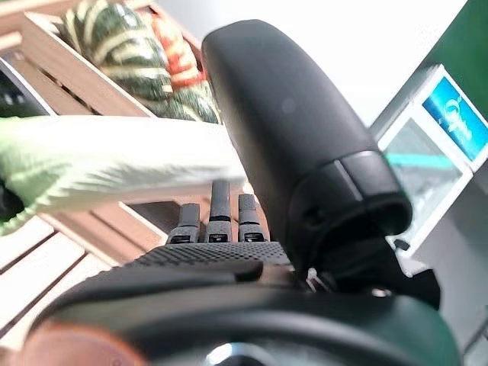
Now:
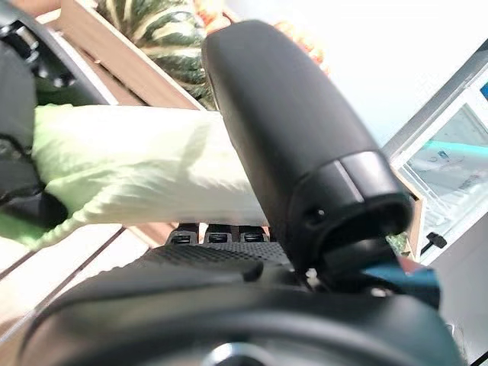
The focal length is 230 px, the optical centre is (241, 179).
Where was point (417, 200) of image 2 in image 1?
hidden
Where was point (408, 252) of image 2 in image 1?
hidden
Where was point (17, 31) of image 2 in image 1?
out of view
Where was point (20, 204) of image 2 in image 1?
out of view
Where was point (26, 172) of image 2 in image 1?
out of view
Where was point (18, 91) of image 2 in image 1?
out of view
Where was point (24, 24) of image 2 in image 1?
out of view
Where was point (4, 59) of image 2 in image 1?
out of view
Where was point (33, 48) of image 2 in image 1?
out of view
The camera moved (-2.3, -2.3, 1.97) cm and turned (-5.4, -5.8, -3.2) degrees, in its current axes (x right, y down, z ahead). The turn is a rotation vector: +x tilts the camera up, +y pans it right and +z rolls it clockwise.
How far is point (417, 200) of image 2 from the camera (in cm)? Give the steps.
Same point in image 1: hidden, so can't triangulate
Estimated depth: about 70.1 cm
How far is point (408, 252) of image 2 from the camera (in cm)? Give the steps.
Same point in image 1: hidden, so can't triangulate
Estimated depth: about 55.6 cm
